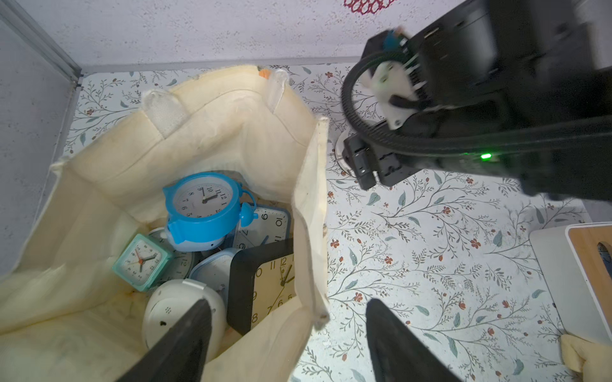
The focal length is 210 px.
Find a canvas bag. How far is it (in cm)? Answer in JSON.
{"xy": [228, 121], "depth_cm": 24.2}
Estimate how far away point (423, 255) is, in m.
0.41
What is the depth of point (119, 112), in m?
0.49
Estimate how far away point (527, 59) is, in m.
0.11
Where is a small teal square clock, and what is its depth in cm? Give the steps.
Location: (141, 263)
Edges: (124, 250), (158, 275)
Span in the image = sqrt((158 - 124)^2 + (275 - 250)^2) = 42 px
Physical span ≈ 6.1 cm
Distance from the camera = focal length * physical span / span in the image = 210 * 6.1 / 42 = 30.5 cm
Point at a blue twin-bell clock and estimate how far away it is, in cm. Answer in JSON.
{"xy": [202, 199], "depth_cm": 30.3}
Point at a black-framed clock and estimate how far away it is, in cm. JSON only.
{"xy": [262, 271], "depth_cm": 26.3}
